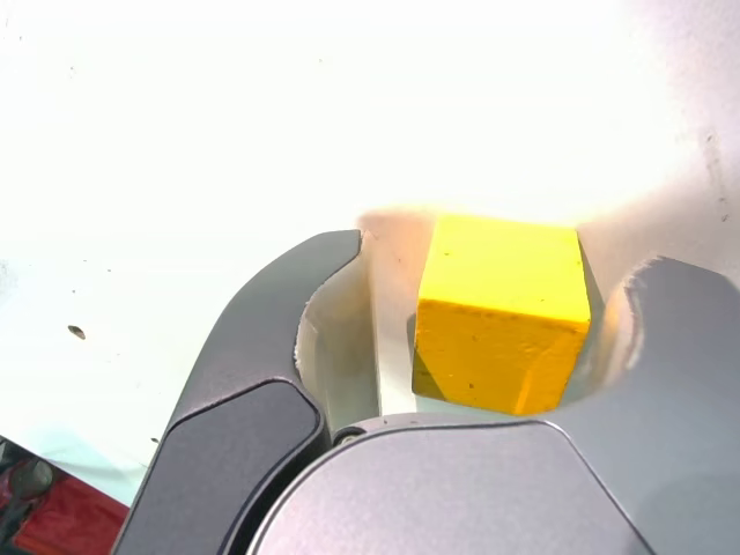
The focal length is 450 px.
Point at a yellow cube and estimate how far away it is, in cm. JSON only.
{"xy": [500, 310], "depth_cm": 10.1}
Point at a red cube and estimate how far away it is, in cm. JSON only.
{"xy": [52, 519], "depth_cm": 129.7}
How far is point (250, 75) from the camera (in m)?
0.128
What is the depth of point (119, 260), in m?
0.193
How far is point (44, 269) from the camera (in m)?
0.211
